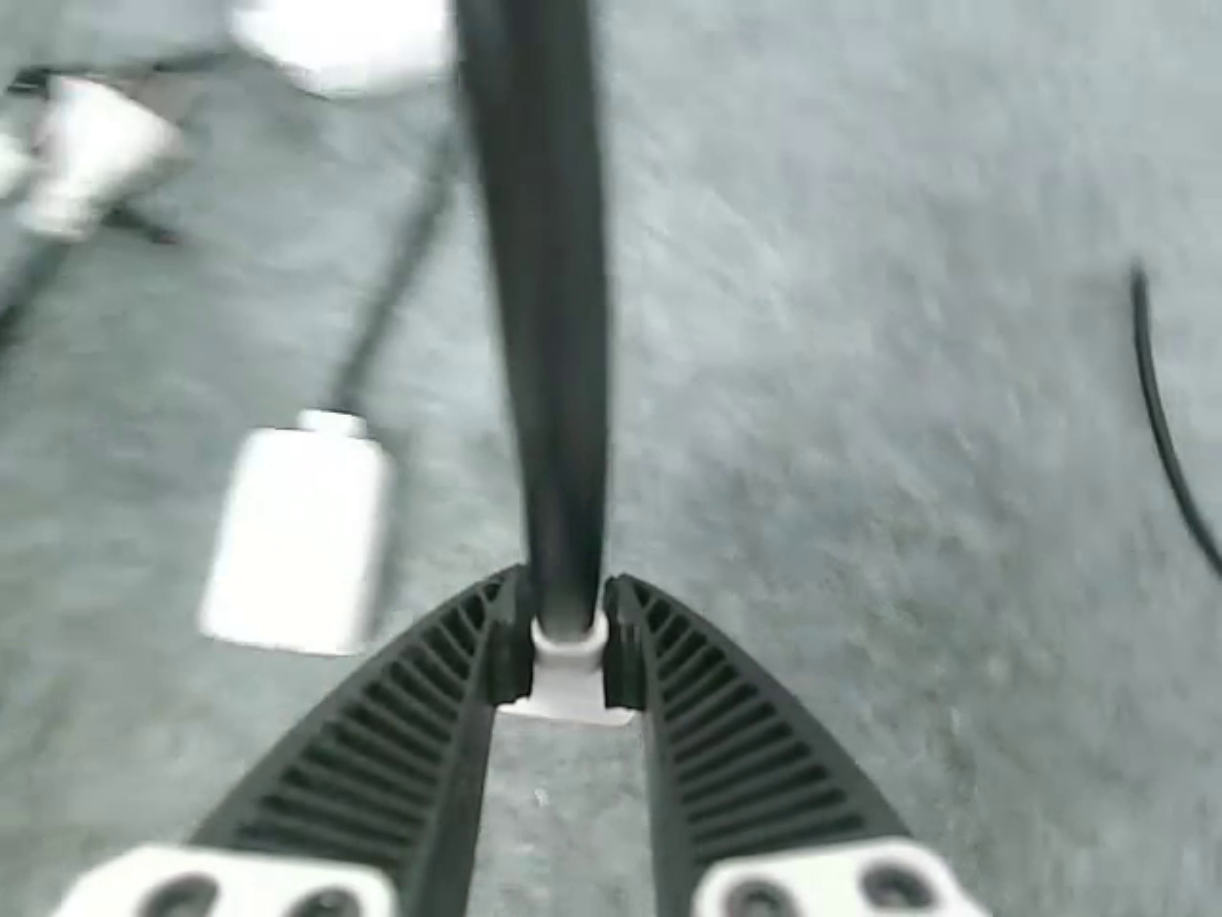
| gripper opening for the white plug seen at (294, 577) | 4.1 centimeters |
| the white plug seen at (294, 577) major axis length | 6.1 centimeters |
